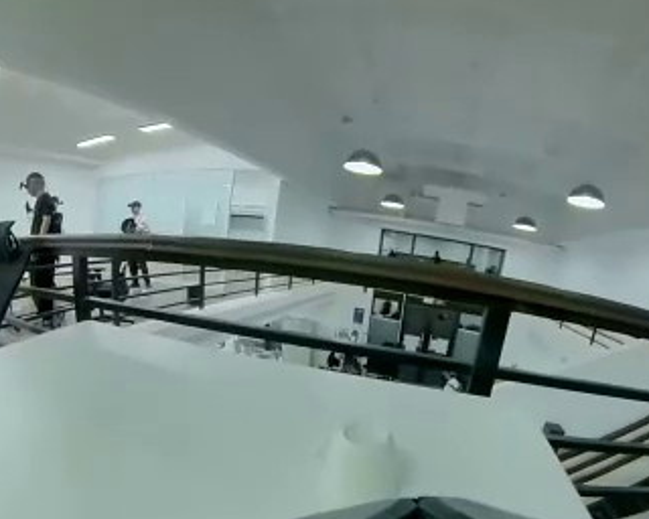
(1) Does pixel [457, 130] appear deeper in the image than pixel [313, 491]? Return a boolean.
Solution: True
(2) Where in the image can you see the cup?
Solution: [364, 461]
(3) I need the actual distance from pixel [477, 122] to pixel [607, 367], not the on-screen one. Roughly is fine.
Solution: Roughly 3.6 m in a straight line.
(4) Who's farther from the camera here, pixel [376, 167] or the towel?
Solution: No towel in view, so I can't say.
